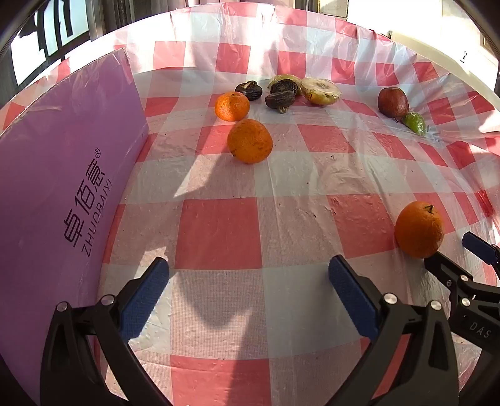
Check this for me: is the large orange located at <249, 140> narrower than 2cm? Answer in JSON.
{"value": false}
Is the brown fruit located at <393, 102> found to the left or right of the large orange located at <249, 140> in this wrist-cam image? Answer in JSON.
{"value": "right"}
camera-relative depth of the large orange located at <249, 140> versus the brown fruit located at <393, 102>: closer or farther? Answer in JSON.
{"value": "closer"}
